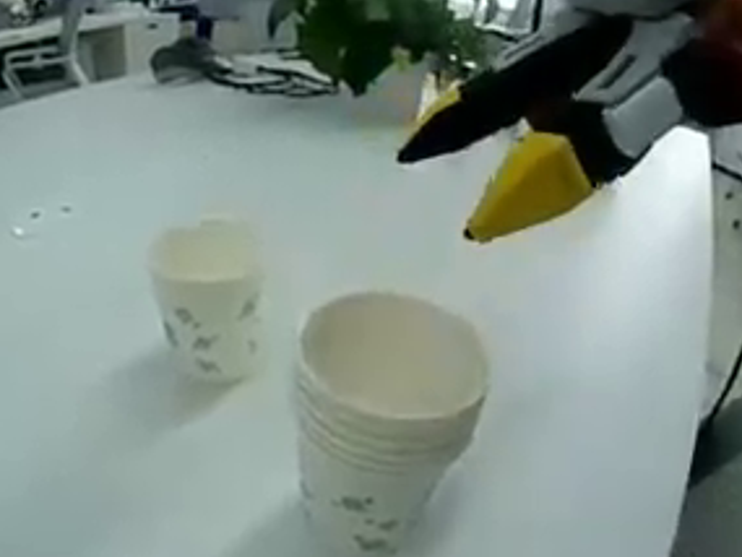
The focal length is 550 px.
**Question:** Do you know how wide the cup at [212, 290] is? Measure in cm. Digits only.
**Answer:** 5.8

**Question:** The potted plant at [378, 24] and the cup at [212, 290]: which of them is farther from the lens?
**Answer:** potted plant

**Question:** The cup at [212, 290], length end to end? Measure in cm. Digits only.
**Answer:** 9.9

